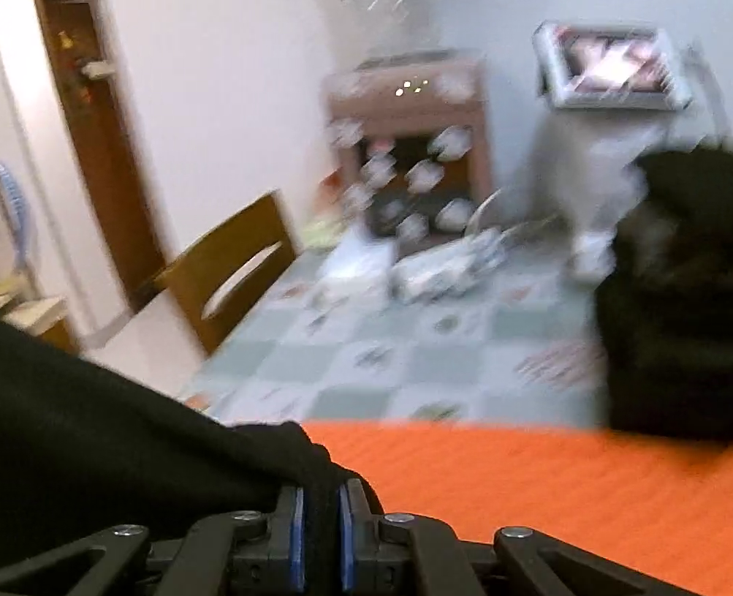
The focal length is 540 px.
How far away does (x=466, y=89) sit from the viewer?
2.740 feet

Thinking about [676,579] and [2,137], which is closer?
[676,579]

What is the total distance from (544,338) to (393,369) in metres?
0.208

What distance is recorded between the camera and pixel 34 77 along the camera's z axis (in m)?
2.314

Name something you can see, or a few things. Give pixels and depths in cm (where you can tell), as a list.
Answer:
- brown door (96, 134): 309.4 cm
- wooden chair (230, 269): 99.6 cm
- lit tablet (610, 63): 66.5 cm
- water dispenser (403, 111)
- checked tablecloth (410, 346): 72.7 cm
- orange mat (593, 529): 40.8 cm

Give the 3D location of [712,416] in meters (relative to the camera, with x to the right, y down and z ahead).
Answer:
(0.317, 0.096, 0.415)

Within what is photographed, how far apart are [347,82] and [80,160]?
250.5cm

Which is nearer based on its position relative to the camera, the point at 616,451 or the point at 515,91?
the point at 616,451

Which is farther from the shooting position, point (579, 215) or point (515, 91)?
point (515, 91)

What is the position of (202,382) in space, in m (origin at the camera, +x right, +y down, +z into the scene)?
(-0.226, 0.115, 0.724)

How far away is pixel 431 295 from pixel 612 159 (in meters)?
0.350

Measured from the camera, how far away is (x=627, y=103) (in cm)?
64.8

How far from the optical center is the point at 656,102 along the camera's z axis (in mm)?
640

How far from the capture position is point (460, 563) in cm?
7.6

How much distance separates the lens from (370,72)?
85.5 centimetres

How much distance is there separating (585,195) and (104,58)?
359.4cm

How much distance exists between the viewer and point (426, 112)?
0.867 m

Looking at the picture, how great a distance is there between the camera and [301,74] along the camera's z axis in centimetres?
110.1
